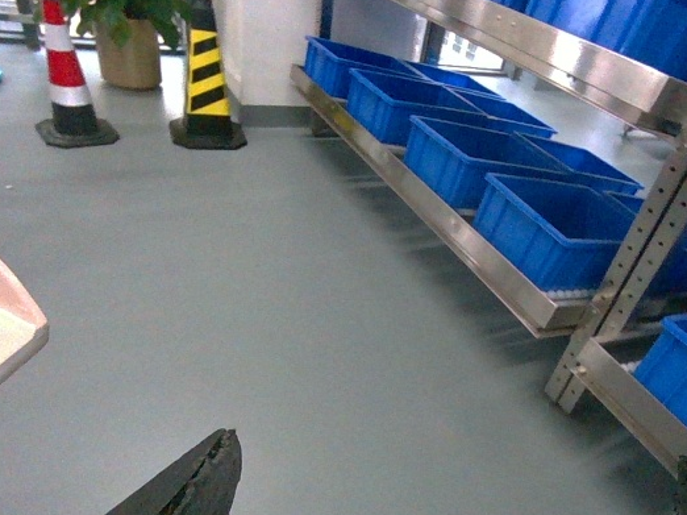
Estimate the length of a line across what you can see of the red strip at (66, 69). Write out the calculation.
Physical size ~ 13.1 cm
Opposite edges: (66, 52), (66, 86)
Apparent size = 86 - 52 = 34 px
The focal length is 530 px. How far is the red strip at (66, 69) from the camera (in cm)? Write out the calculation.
Depth = focal length * physical size / apparent size = 530 * 13.1 / 34 = 204.2 cm
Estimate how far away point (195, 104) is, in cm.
244.7
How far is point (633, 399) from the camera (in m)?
1.164
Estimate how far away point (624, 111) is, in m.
1.069
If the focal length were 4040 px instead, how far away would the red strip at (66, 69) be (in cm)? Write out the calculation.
Depth = focal length * physical size / apparent size = 4040 * 13.1 / 34 = 1556.6 cm
